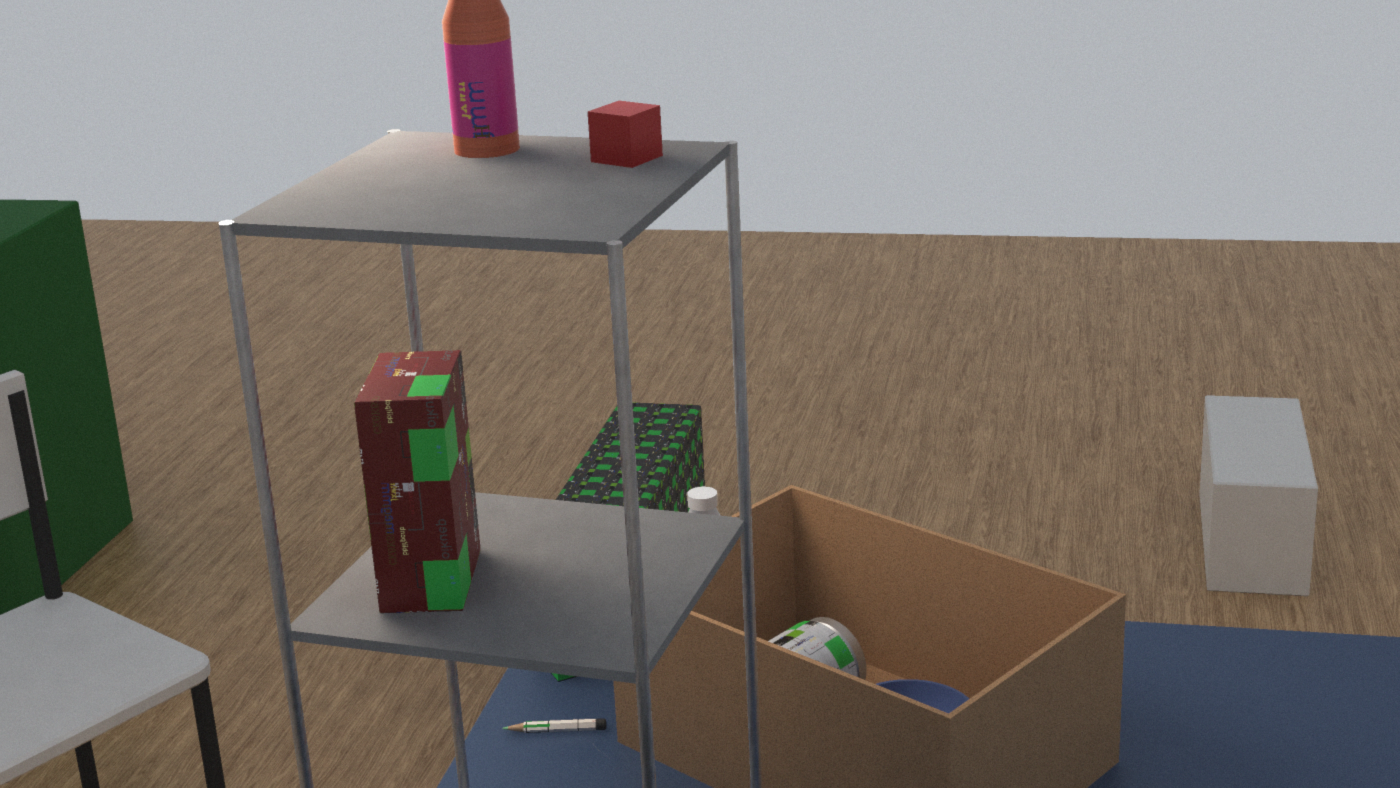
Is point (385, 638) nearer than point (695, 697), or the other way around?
point (385, 638)

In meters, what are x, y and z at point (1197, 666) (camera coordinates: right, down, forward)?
(0.488, 0.267, 1.860)

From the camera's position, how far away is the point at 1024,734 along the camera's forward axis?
156.8 centimetres

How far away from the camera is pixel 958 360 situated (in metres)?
5.213

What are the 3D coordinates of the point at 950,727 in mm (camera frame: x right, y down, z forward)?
(195, 260, 1477)

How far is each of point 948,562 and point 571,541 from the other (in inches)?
17.70

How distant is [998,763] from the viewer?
1.546 meters

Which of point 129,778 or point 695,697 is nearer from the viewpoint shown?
point 695,697

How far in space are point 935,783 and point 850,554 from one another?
384 millimetres

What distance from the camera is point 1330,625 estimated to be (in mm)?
3763

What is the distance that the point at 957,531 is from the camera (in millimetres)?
4229

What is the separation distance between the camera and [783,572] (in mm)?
1906

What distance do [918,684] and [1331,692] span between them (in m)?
0.398

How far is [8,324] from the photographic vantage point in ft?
12.912

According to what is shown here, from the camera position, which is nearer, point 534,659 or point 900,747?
point 534,659

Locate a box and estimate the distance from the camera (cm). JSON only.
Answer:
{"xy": [418, 481], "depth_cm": 133.5}

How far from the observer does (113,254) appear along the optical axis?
256.63 inches

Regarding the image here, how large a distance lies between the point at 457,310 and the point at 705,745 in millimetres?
4215
